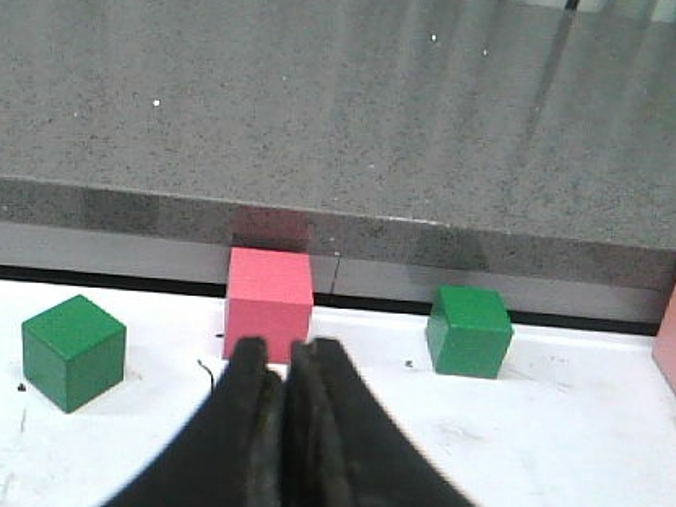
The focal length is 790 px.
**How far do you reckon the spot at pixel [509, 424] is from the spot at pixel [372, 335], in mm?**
122 mm

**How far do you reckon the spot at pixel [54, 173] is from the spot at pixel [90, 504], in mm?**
240 mm

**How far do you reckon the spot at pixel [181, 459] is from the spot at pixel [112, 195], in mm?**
520 mm

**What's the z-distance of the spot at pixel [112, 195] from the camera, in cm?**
57.7 cm

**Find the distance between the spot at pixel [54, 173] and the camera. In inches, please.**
22.7 in

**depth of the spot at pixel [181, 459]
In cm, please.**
8.3 cm

